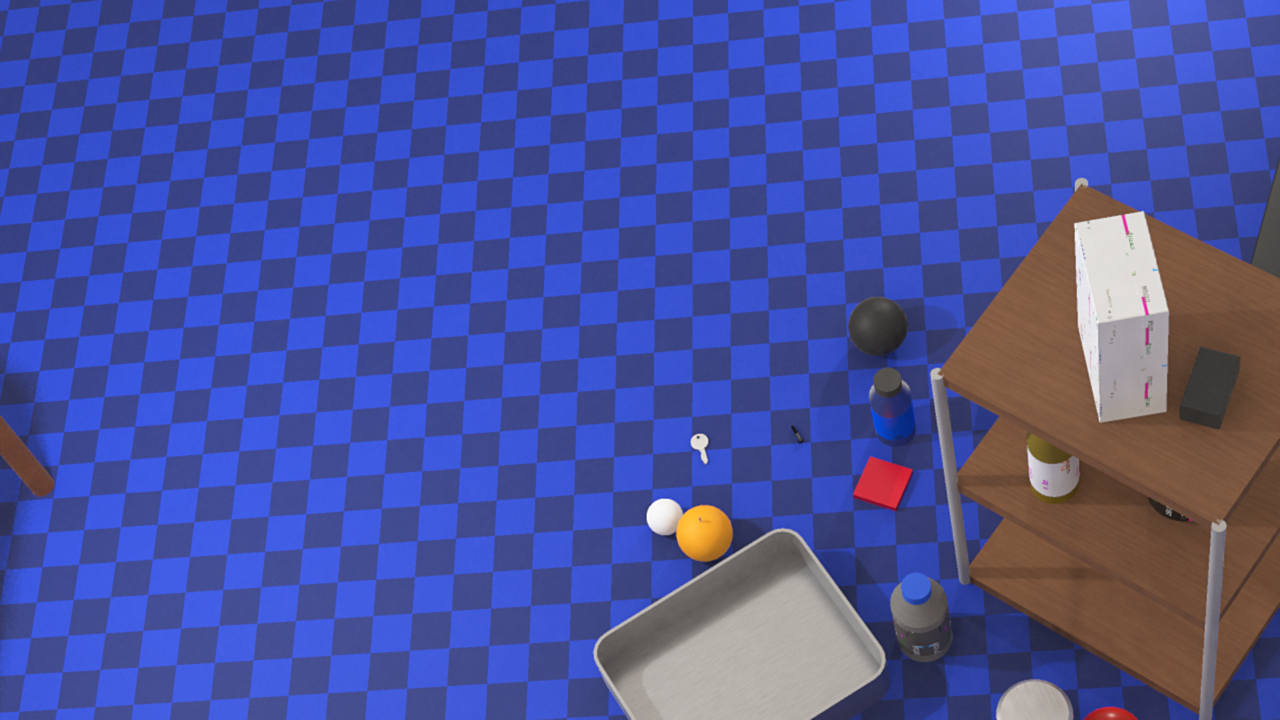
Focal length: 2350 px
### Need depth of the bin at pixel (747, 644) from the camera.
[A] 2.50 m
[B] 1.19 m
[A] 2.50 m

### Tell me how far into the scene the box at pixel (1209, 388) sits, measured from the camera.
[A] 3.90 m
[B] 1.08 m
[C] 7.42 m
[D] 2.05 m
[D] 2.05 m

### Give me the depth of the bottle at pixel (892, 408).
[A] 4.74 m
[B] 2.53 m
[B] 2.53 m

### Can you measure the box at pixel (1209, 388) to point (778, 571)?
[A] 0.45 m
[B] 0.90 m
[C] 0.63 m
[C] 0.63 m

